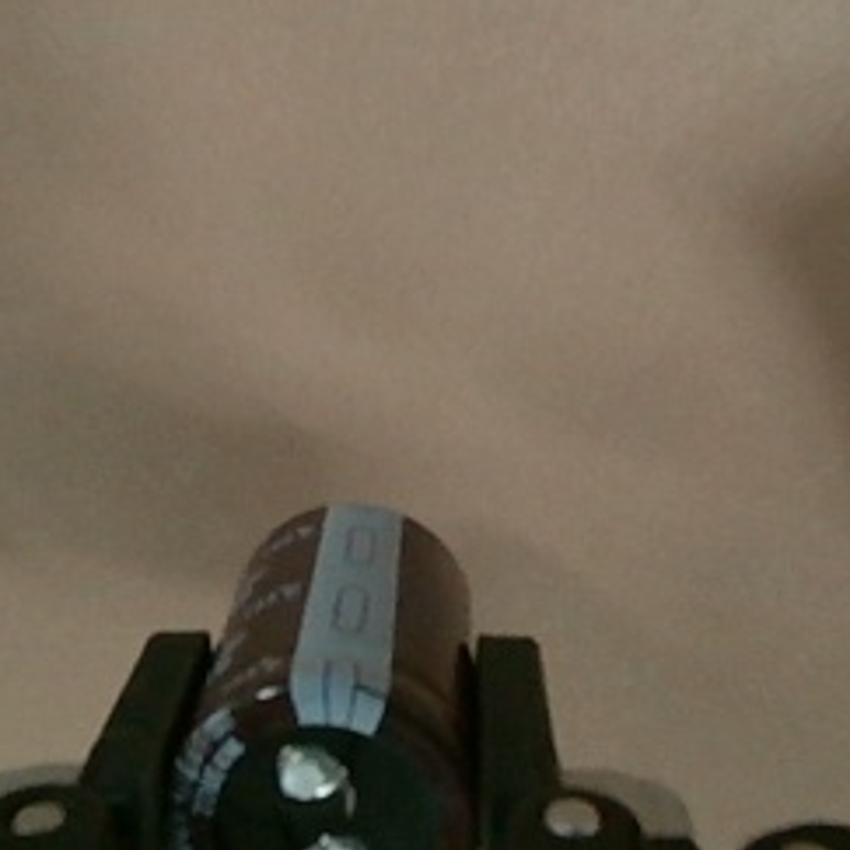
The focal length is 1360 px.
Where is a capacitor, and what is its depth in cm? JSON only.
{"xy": [323, 795], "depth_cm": 12.6}
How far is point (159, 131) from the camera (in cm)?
18.5
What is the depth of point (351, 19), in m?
0.181
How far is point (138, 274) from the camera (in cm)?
18.9
